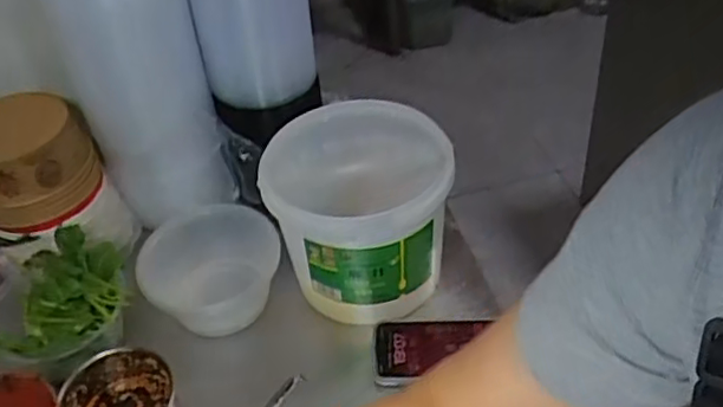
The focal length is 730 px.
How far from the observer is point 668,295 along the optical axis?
28.1cm

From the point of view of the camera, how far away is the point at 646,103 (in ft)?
5.68

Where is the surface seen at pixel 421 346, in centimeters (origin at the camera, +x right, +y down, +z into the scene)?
(6.8, 16.2, 83.2)

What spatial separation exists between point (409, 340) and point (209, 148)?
38.7 centimetres

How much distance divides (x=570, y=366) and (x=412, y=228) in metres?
0.44

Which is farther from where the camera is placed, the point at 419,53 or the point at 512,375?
the point at 419,53

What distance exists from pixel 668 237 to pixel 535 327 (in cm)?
8.8

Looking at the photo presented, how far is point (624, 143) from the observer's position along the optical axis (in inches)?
68.72

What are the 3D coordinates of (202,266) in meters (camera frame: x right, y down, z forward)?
(-0.200, 0.080, 0.920)

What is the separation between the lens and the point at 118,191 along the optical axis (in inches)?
39.66

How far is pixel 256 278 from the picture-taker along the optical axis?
0.92 m

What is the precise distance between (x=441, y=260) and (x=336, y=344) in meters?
0.17

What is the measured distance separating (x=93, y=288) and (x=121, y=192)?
18.2cm

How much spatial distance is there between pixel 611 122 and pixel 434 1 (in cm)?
105.4

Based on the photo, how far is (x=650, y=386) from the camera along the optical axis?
0.32 metres

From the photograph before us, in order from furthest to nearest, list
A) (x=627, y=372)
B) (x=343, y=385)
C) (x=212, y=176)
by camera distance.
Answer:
(x=212, y=176), (x=343, y=385), (x=627, y=372)

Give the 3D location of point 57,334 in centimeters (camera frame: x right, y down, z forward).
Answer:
(-35.9, 15.4, 86.3)

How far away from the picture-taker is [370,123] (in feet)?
2.91

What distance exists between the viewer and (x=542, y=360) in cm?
33.7

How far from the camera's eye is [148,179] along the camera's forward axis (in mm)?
1004

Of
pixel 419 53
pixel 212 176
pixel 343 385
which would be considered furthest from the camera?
pixel 419 53
